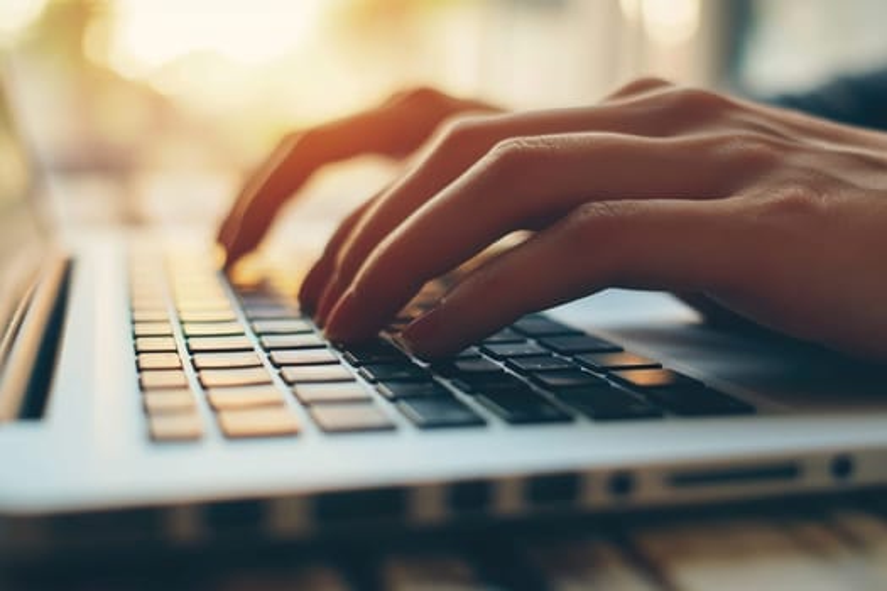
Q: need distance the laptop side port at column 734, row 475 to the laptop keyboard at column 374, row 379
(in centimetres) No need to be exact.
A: roughly 8 cm
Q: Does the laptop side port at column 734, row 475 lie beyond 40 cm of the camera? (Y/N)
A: N
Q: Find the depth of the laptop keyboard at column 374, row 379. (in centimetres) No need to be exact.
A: Its depth is about 29 cm.
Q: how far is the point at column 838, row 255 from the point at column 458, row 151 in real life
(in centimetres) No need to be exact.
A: About 10 cm apart.
